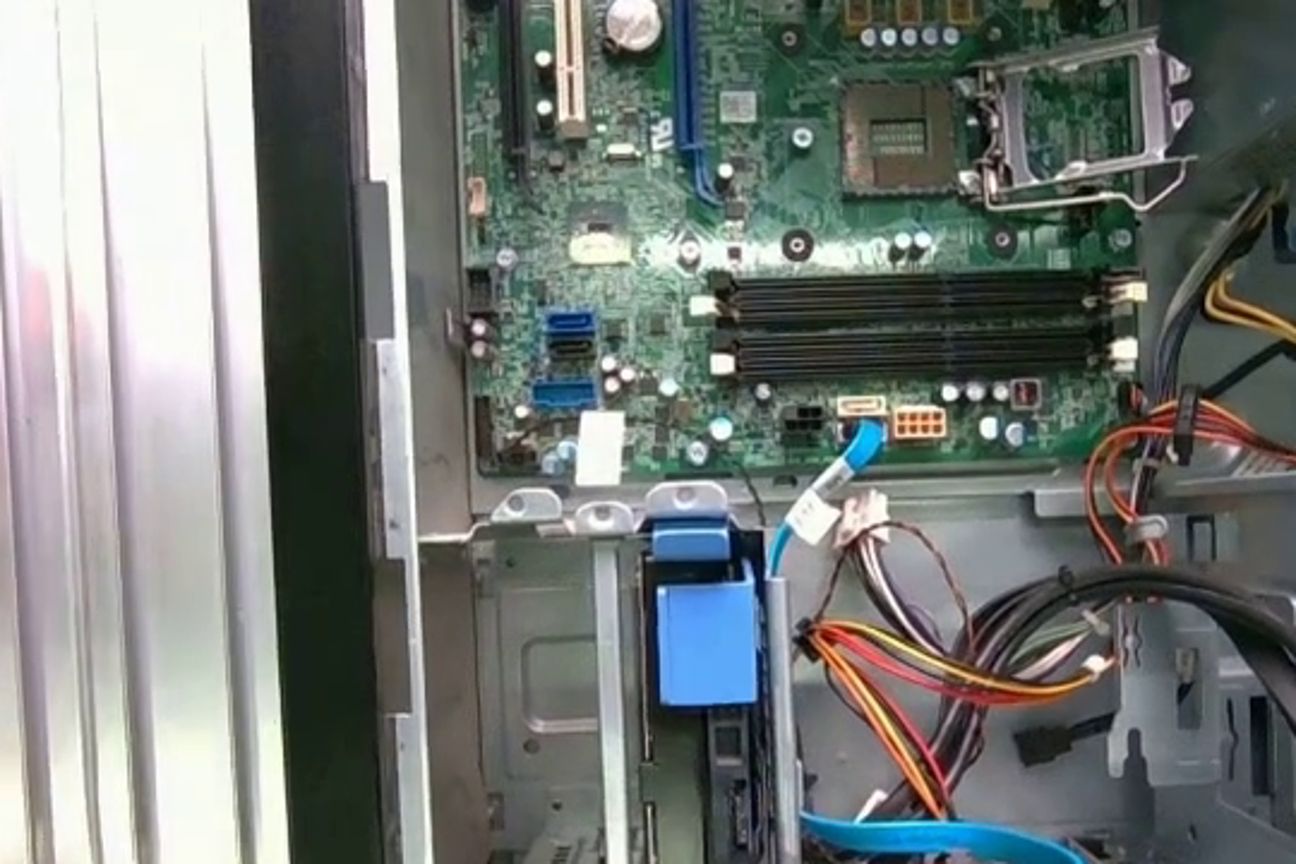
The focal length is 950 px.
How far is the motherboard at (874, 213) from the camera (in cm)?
34.5
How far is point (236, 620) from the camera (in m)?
0.359
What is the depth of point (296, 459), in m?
0.186
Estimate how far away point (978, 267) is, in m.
0.344
